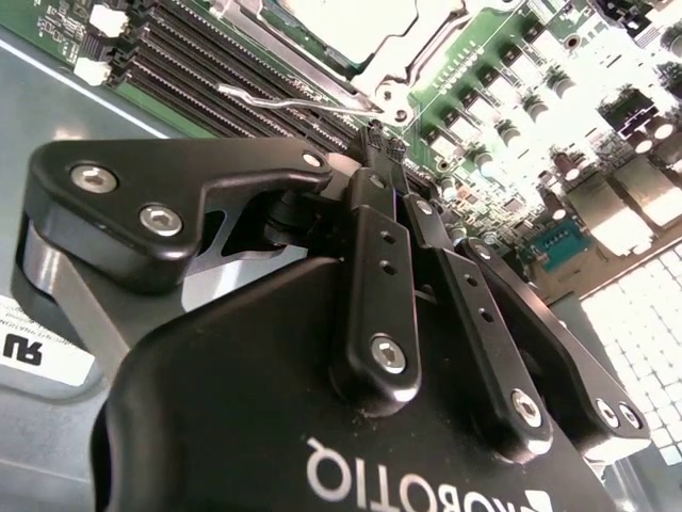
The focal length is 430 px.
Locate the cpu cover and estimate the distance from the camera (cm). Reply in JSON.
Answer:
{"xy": [416, 53], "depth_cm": 15.4}

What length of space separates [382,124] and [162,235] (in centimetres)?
11.9

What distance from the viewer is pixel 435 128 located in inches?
7.05

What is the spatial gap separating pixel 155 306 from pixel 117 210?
0.060 ft

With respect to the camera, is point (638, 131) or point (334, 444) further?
point (638, 131)

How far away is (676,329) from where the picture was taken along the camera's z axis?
0.161 metres

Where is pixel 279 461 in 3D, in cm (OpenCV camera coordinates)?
(-0.8, 2.7, 5.6)

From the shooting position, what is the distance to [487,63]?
16.1cm

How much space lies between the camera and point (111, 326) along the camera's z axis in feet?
0.228

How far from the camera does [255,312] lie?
0.244ft

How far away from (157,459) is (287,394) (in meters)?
0.020

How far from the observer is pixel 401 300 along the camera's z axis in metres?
0.085

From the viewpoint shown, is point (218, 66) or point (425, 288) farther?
point (218, 66)

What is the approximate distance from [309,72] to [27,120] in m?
0.100

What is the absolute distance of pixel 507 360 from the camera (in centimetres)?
8.5

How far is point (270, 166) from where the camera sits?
0.109 metres

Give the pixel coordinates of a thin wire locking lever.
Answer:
[277,102]

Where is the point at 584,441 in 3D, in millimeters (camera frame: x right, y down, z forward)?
(53, 40, 89)

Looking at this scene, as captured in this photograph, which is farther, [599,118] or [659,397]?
[599,118]
